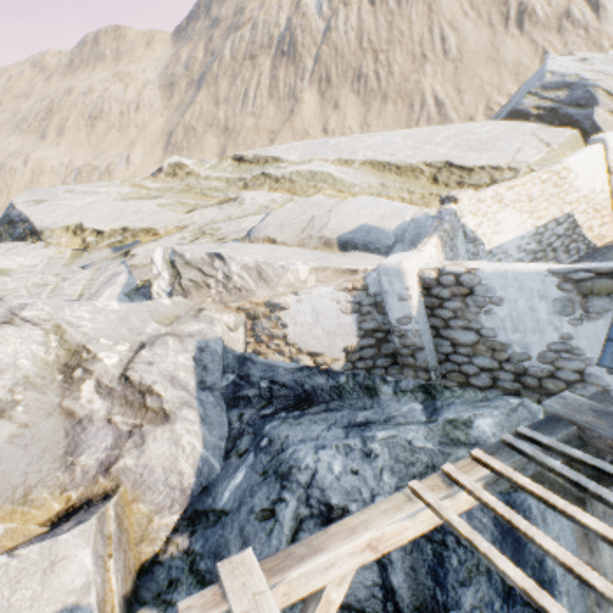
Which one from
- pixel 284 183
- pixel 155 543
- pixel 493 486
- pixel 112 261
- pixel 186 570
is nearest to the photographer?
pixel 493 486

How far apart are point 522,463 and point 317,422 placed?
13.3ft

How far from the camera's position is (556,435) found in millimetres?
4239

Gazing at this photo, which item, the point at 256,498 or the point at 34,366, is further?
the point at 34,366

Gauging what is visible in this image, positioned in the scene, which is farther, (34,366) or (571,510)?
(34,366)

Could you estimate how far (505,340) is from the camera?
28.9ft

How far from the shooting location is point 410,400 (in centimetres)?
813

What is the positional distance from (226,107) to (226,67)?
28.7 feet

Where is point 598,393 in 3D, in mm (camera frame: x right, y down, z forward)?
(2348, 691, 4607)

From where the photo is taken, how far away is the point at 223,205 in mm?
17897

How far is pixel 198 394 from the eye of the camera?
28.6ft

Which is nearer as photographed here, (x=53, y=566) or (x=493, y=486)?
(x=493, y=486)

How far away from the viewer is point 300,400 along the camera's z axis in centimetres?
858

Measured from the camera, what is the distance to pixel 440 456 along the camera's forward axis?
24.1 ft

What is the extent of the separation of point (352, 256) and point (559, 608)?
10.2 meters

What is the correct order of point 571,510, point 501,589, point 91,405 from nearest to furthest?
point 571,510, point 501,589, point 91,405

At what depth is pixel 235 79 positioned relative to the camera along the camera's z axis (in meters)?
67.8

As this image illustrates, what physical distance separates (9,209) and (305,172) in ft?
34.1

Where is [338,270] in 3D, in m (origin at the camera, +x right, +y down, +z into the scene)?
(0.65, -0.76, 11.50)

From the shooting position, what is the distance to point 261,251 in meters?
11.9

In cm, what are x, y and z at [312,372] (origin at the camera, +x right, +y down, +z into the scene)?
(8, 101, 877)

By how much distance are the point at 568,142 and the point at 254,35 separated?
58.7 m

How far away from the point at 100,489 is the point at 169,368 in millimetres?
2022
